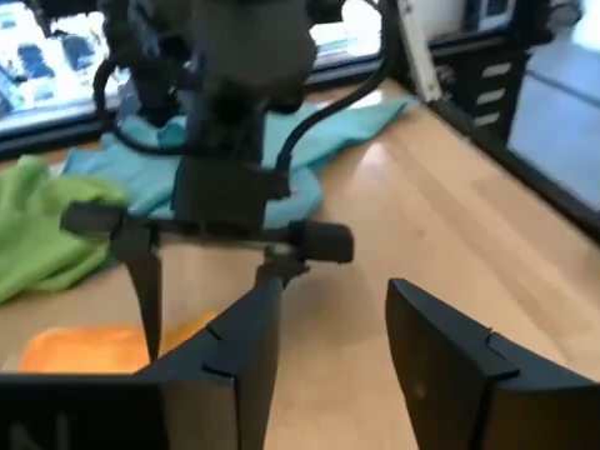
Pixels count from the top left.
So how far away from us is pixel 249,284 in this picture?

0.331 m.

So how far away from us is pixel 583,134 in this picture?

1.879 m.

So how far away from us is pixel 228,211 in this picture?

0.246 m.

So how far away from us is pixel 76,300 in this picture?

0.341 m.

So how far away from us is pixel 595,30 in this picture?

2.567 m.

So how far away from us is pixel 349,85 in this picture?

0.624 m.

